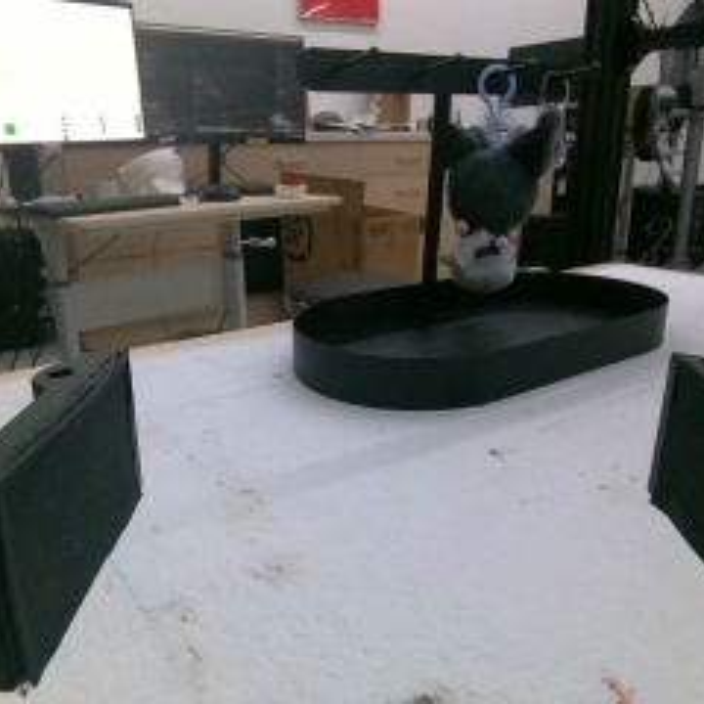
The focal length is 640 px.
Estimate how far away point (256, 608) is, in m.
0.206
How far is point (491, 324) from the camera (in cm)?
54.8
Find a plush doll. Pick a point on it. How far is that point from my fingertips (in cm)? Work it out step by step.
Where the fingertips would meet: at (386, 394), depth: about 11.4 cm
Plush doll: at (494, 168), depth: about 47.4 cm
Ahead = object depth - fingertip depth = 47.4 - 11.4 = 36.0 cm
Right of the fingertips: about 11.1 cm
Down from the fingertips: about -14.5 cm
Total distance = sqrt(ahead^2 + right^2 + down^2) = sqrt(36.0^2 + 11.1^2 + (-14.5)^2) = 40.4 cm
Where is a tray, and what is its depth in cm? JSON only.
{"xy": [494, 353], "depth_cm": 36.6}
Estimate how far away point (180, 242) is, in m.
1.607
